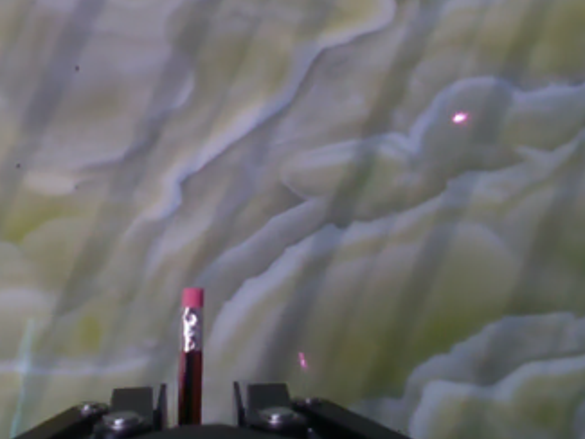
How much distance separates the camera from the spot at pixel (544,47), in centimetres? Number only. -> 32.3
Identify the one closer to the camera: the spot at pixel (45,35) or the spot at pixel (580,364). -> spot at pixel (45,35)
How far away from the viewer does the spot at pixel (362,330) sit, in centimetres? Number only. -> 31.5
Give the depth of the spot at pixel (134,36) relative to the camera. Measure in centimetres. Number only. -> 29.4
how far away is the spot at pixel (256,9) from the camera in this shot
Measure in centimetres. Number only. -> 30.2
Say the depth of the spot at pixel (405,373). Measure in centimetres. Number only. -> 31.9
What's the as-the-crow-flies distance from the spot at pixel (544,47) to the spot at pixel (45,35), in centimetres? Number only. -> 19.0
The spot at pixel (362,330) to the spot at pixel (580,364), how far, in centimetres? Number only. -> 8.7
